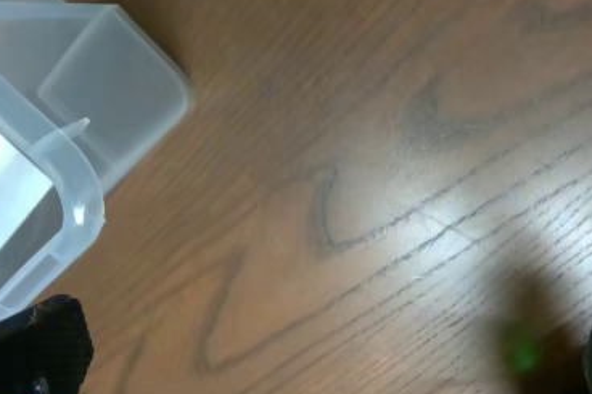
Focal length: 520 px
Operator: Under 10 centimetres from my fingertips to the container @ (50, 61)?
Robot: Nope.
